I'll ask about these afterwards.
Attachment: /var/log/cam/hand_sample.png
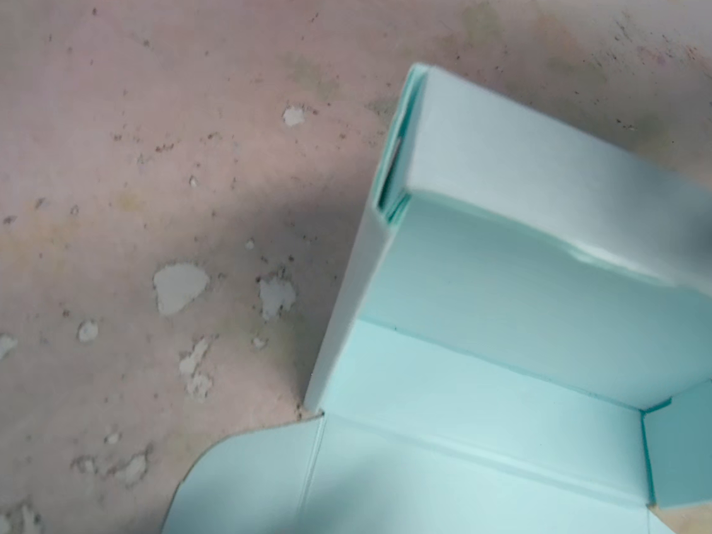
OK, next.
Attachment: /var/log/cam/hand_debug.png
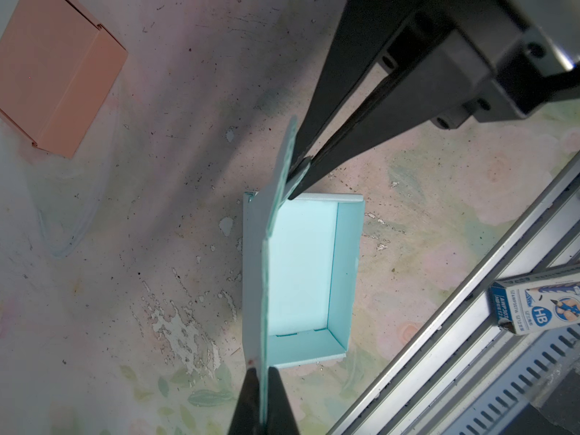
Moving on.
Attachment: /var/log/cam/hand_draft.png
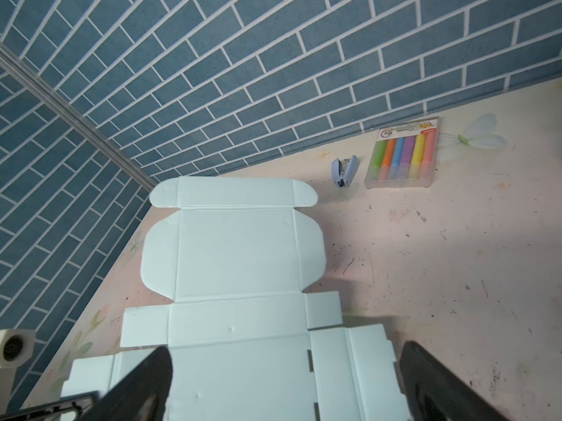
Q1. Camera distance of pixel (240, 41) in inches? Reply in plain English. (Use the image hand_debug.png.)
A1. Depth: 11.6 in.

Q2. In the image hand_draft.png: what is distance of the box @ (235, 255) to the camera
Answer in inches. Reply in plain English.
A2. Depth: 10.4 in.

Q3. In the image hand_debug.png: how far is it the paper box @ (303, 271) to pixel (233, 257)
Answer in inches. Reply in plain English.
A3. The distance is about 3.5 in.

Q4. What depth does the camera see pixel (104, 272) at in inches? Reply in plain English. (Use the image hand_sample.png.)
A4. Pixel (104, 272) sits about 6.6 in away.

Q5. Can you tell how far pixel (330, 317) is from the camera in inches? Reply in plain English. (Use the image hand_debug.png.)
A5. Depth: 10.9 in.

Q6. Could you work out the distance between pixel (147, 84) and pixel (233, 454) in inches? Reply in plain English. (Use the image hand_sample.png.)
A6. That's roughly 6.4 in.

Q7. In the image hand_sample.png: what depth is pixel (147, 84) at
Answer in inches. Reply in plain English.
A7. Approximately 8.5 in.

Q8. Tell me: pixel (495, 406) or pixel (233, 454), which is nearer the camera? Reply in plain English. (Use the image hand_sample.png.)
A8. Pixel (233, 454) is nearer the lens.

